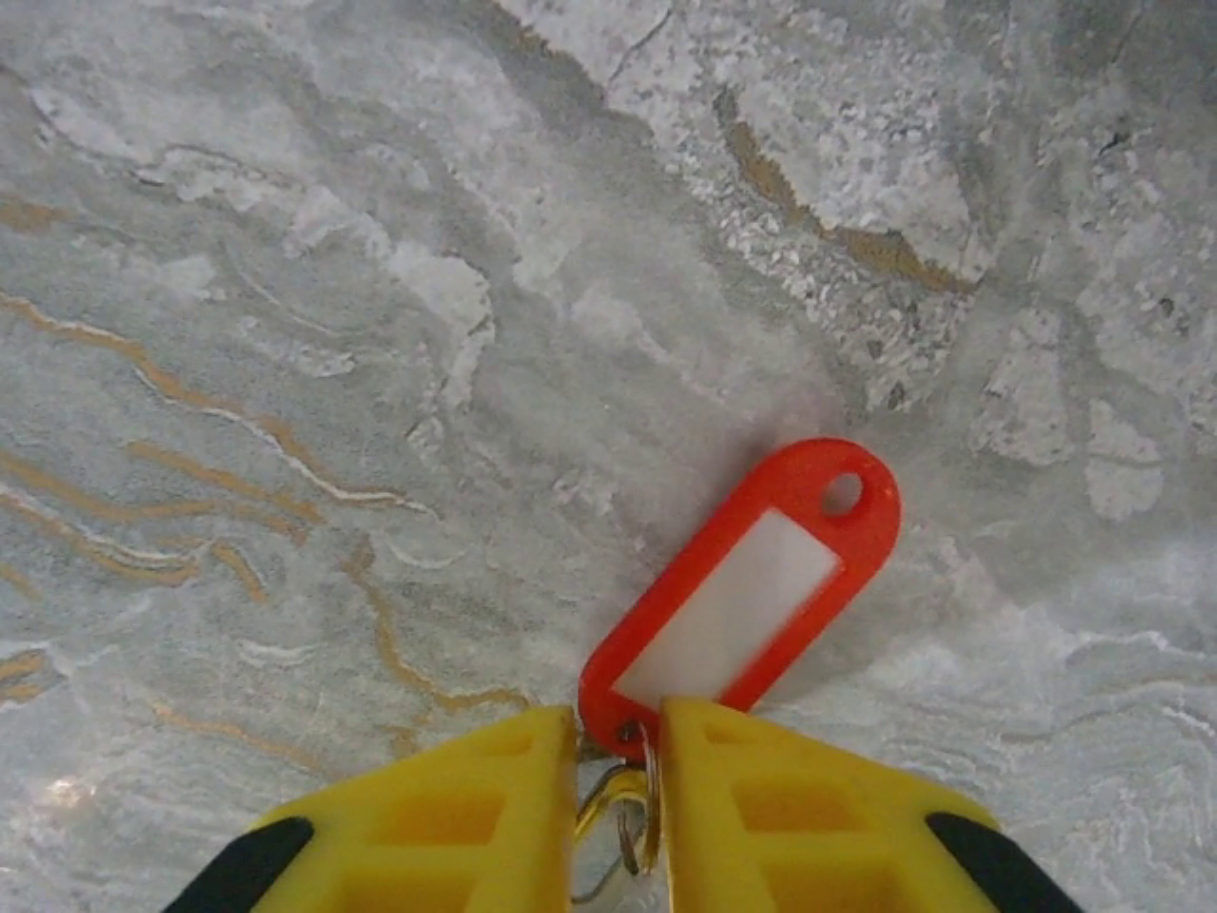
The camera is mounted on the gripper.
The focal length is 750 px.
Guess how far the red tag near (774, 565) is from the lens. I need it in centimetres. 9.0 centimetres.
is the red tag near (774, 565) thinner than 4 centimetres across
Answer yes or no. Yes.
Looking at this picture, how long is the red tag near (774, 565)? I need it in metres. 0.049 metres.
